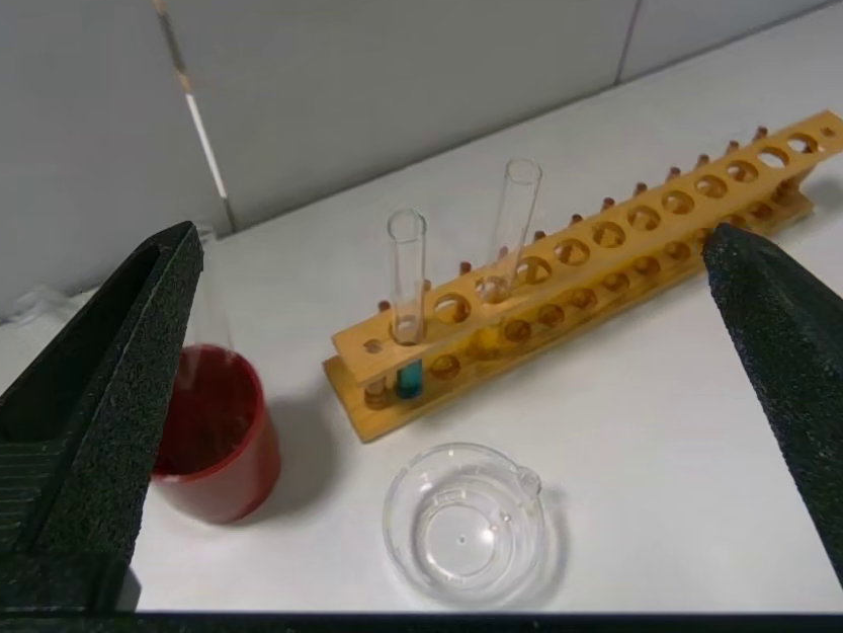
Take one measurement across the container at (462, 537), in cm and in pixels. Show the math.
Actual size ≈ 10.2 cm
Opposite edges: (383, 519), (550, 530)
Size in pixels = sqrt((550 - 383)^2 + (530 - 519)^2) = 167 px
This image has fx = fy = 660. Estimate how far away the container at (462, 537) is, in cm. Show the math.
Depth = focal length * actual size / size in pixels = 660 * 10.2 / 167 = 40.3 cm
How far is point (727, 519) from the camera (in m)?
0.395
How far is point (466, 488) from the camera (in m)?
0.412
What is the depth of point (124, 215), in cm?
49.6
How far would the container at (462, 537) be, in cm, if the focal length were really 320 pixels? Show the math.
Depth = focal length * actual size / size in pixels = 320 * 10.2 / 167 = 19.5 cm
